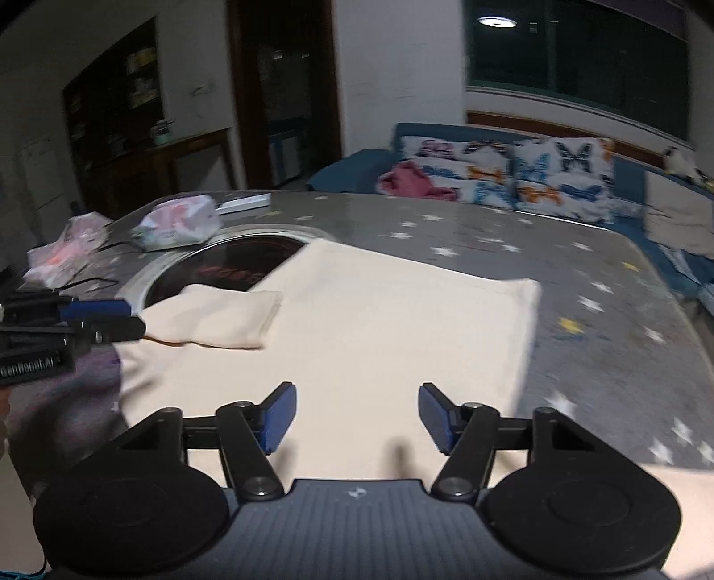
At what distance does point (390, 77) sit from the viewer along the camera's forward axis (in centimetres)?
166.6

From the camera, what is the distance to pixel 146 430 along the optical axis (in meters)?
0.072

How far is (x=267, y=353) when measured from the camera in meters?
0.263

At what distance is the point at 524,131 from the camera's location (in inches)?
65.72

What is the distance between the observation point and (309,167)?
12.270ft

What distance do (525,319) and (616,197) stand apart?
6.067 ft

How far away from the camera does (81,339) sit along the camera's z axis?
143 mm

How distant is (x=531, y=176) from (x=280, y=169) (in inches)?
100.74

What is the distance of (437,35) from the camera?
55.49 inches

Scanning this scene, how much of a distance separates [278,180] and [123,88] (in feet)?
7.271

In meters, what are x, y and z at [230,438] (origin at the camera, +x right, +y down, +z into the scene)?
(-0.032, 0.032, 0.073)

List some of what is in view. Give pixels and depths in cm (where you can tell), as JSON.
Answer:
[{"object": "round dark hob", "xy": [232, 263], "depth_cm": 42.2}, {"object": "pink plastic bag", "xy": [67, 254]}, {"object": "grey star-patterned table", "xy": [580, 277], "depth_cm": 34.1}, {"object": "tissue pack", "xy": [179, 228], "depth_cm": 45.4}, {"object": "white remote", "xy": [246, 203], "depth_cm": 59.1}, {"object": "cream garment", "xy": [379, 339], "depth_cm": 27.0}]

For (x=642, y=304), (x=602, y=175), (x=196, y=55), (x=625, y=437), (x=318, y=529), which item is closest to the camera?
(x=318, y=529)

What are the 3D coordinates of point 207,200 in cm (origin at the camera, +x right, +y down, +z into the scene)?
(-25.5, -18.1, 49.3)

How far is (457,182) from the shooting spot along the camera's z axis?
1.540 meters

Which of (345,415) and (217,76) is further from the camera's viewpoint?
(217,76)

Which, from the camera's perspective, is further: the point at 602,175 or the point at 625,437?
the point at 602,175

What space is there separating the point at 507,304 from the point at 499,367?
8.7 centimetres
